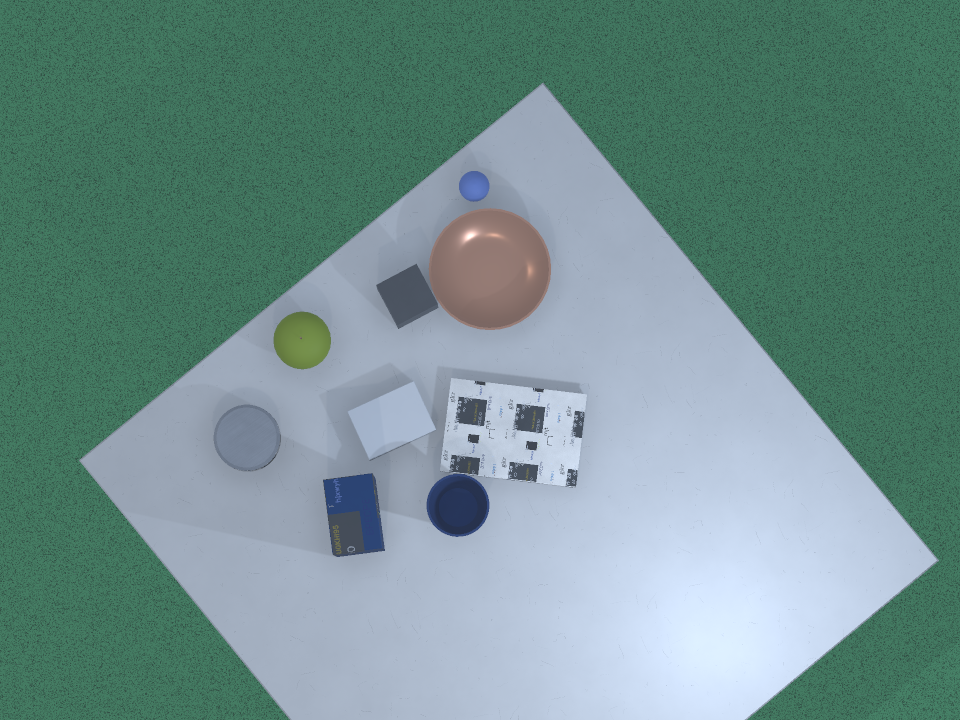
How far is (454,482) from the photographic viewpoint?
465.0cm

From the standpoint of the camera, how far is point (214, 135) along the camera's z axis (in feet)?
17.532

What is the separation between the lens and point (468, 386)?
4.686 meters

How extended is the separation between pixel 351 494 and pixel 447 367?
0.851ft

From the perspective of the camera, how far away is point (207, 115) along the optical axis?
17.539ft

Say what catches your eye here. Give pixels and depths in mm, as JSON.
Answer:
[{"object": "box", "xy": [391, 420], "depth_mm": 4673}, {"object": "ball", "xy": [474, 186], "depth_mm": 4682}]

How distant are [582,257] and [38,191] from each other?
100.3 centimetres

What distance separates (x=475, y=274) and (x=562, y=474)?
0.927 ft

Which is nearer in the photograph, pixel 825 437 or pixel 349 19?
pixel 825 437

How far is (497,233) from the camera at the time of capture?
4.710m

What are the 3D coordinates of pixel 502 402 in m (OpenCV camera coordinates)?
(0.029, 0.055, 4.684)

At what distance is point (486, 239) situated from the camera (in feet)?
15.463

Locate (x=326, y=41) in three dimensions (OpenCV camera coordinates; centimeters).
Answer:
(-22.6, -46.8, 535.5)

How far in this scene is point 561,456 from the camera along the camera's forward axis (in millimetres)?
4680

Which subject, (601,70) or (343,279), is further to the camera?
(601,70)

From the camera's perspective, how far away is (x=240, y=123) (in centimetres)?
534.5

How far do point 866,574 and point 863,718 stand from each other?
0.647 m
